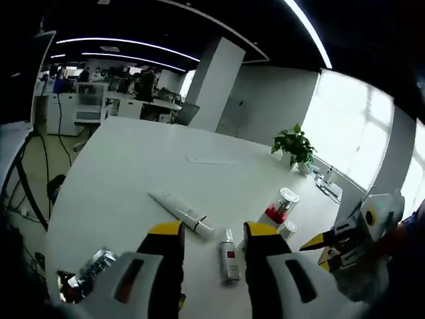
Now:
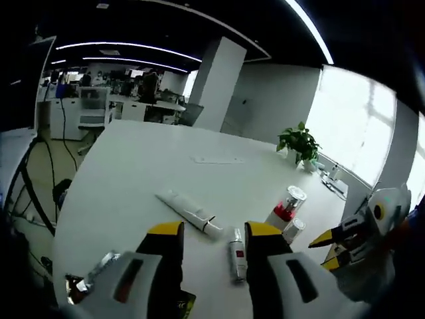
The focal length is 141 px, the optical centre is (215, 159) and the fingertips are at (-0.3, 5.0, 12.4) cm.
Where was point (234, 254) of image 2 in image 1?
[224, 254]
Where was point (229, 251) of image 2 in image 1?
[220, 252]
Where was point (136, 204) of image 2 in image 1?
[129, 202]
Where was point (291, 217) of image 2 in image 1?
[283, 219]
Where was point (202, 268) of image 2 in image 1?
[192, 268]
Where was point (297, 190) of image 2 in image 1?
[289, 192]
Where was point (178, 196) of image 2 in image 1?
[171, 195]
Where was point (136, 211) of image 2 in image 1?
[129, 209]
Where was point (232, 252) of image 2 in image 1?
[223, 253]
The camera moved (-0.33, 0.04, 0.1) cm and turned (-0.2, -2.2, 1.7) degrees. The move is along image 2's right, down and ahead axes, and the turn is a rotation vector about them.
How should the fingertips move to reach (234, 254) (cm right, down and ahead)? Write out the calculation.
Match in image 1: (224, 254)
Lens distortion: too large to triangulate
Depth by eye: about 21.0 cm
Right of the camera: about 3.4 cm
Down from the camera: about 17.0 cm
From the fingertips = (right, down, depth) - fingertips = (3.4, 17.0, 21.0) - (-0.3, 5.0, 12.4) = (3.7, 12.0, 8.6) cm
Between the fingers? no
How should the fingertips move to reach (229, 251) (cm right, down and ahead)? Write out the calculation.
Match in image 1: (220, 252)
Lens distortion: too large to triangulate
Depth by eye: about 23.9 cm
Right of the camera: about 3.0 cm
Down from the camera: about 18.7 cm
From the fingertips = (right, down, depth) - fingertips = (3.0, 18.7, 23.9) - (-0.3, 5.0, 12.4) = (3.3, 13.7, 11.5) cm
Between the fingers? no
